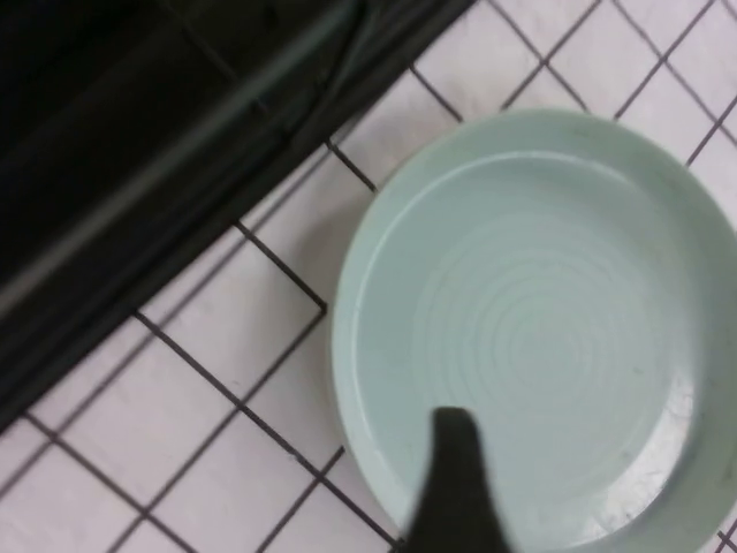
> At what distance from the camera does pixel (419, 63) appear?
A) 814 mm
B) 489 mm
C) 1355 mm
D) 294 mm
D
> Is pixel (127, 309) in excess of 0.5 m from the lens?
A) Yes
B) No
B
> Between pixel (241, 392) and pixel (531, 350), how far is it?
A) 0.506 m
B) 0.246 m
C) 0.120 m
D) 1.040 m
C
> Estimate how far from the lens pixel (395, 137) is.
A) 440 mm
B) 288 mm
B
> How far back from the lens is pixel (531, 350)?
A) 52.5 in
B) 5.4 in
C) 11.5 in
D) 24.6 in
C
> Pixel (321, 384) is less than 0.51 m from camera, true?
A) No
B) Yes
B
